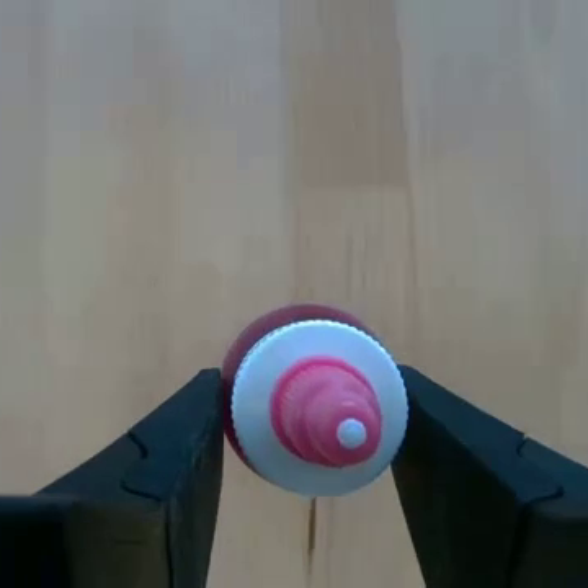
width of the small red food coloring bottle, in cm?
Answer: 2.8
